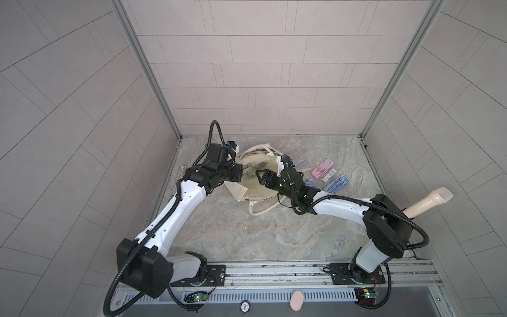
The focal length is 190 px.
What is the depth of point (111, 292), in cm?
34.1
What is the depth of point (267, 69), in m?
0.922
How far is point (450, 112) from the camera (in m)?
0.700
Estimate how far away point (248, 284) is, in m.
0.721
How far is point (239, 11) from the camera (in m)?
0.752
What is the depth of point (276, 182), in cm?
73.1
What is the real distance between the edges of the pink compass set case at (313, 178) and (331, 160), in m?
0.160
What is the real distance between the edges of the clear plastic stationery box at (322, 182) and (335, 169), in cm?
11.0
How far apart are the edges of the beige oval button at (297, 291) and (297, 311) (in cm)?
5.6
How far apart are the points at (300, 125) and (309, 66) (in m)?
0.370
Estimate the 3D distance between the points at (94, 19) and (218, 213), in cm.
82.9
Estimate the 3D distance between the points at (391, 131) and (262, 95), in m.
0.694
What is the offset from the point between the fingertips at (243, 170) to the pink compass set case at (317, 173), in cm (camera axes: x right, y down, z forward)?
36.6, 4.1, 23.2
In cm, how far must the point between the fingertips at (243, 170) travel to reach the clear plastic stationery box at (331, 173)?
49.1
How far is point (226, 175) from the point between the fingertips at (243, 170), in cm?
14.9
